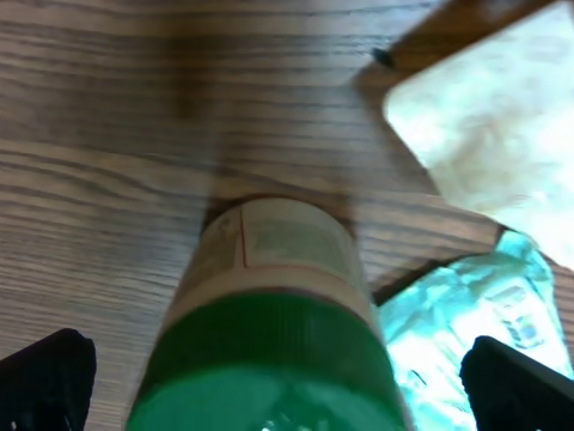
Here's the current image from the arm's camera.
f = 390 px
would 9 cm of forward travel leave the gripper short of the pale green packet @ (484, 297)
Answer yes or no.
No
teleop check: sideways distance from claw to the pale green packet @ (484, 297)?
77 mm right, roughly.
